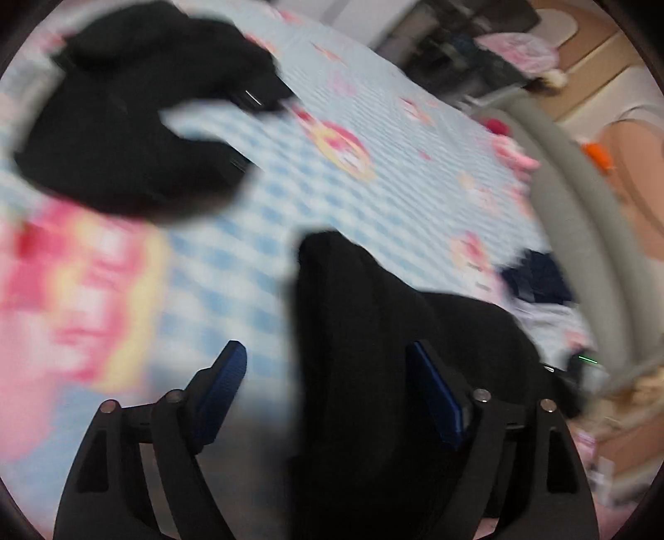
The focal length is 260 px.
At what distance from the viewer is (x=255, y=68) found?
220 millimetres

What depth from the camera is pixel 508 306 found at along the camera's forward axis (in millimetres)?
424

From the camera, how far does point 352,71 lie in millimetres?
553

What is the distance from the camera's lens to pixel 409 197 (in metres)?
0.35

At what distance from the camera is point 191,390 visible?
0.230 feet

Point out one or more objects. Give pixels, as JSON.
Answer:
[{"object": "black fleece garment", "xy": [374, 332]}, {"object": "blue-checked bedsheet", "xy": [374, 200]}, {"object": "grey headboard", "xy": [573, 187]}]

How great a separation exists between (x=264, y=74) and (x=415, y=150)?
0.37 meters

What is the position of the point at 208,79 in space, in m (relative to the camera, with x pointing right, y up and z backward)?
(-0.125, 0.204, -0.185)

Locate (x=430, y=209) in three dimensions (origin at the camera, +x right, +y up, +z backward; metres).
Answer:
(0.167, 0.106, -0.380)

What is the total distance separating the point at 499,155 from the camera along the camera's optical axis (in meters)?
0.79

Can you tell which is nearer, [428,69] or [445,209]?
[445,209]

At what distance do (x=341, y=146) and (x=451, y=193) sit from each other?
1.008 ft

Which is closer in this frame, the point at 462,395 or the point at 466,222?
the point at 462,395

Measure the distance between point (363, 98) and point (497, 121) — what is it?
1.09m

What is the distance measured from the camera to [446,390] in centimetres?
7.5

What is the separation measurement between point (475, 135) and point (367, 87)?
1.987 ft

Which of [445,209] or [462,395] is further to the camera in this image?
[445,209]

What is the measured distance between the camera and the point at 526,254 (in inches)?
18.53
